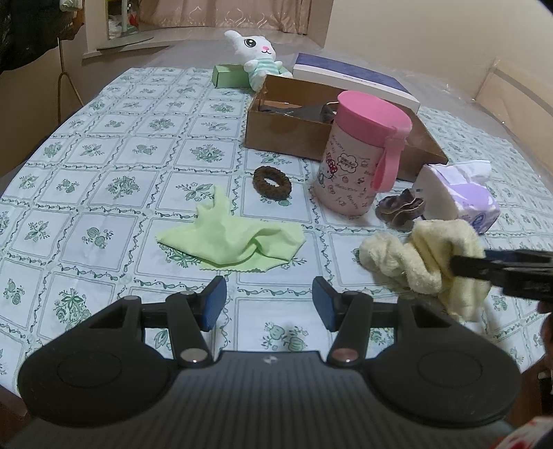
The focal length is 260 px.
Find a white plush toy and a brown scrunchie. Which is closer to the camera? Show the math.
White plush toy: at (256, 52), depth ≈ 50.0 cm
Brown scrunchie: at (279, 192), depth ≈ 31.2 cm
Depths: 31.2 < 50.0
Closer: brown scrunchie
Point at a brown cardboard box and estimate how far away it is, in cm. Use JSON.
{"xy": [277, 133], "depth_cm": 36.4}
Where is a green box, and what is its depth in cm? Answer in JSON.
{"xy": [227, 75], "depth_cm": 55.0}
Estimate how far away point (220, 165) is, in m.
0.352
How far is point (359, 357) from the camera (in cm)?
5.9
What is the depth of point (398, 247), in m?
0.237
